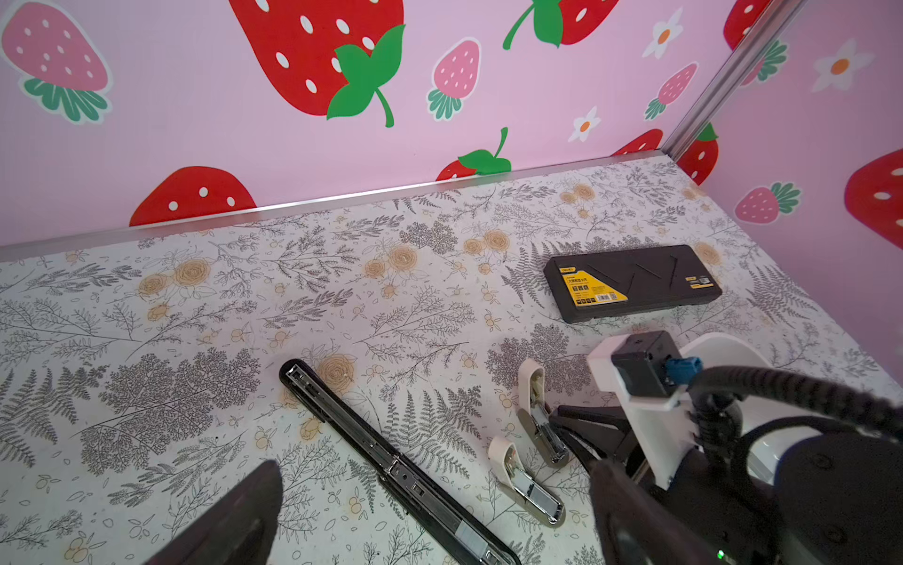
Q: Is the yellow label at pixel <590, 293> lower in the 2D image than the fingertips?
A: No.
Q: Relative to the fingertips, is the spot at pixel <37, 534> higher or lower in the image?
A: The spot at pixel <37, 534> is lower in the image.
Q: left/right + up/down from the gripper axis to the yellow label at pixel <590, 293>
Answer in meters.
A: Shift 0.208 m right and 0.098 m down.
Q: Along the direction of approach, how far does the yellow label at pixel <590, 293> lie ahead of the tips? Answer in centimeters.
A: Something like 31.5 cm.
